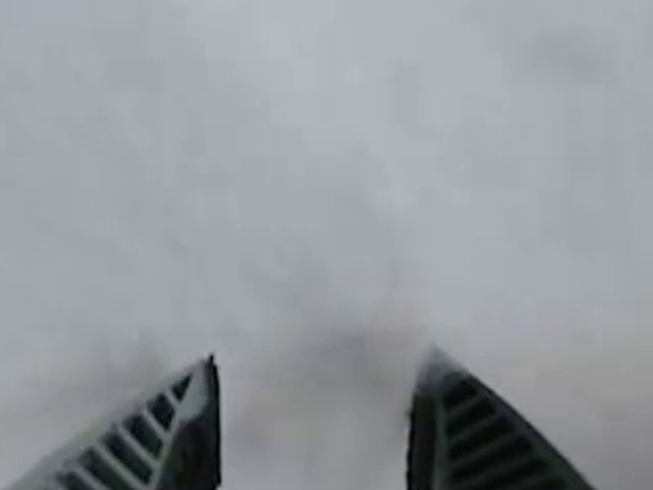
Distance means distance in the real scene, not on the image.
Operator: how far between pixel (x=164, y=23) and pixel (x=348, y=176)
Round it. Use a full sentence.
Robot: Measured in 3D, the distance from pixel (x=164, y=23) to pixel (x=348, y=176) is 3 cm.
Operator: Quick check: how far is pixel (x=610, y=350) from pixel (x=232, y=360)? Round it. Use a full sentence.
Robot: The real-world distance between pixel (x=610, y=350) and pixel (x=232, y=360) is approximately 4 cm.
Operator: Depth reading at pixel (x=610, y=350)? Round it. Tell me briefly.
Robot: In camera coordinates, pixel (x=610, y=350) has a depth of 11 cm.
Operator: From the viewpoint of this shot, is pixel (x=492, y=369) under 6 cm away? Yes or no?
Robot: No
